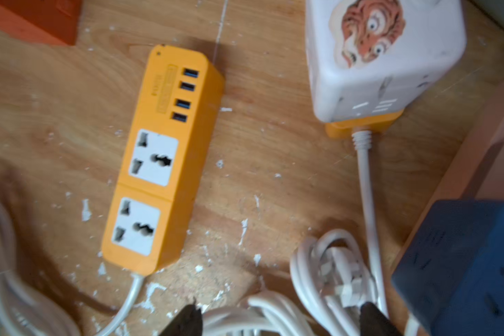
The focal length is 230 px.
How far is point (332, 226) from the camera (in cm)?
18.1
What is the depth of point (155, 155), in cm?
17.6
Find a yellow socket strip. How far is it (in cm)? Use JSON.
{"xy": [183, 83], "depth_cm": 17.2}
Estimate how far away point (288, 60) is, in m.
0.190
